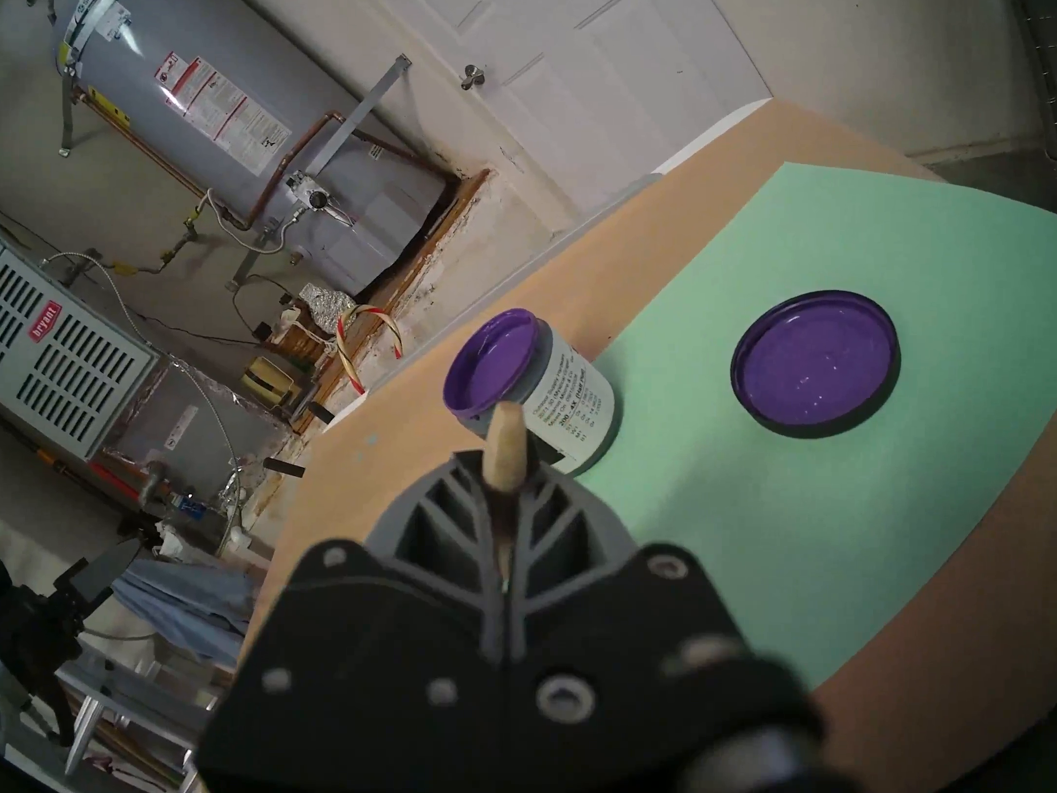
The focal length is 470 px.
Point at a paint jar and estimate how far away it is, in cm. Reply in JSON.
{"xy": [518, 361], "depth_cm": 24.7}
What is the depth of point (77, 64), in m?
1.255
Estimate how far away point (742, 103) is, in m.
1.020
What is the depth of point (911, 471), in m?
0.146
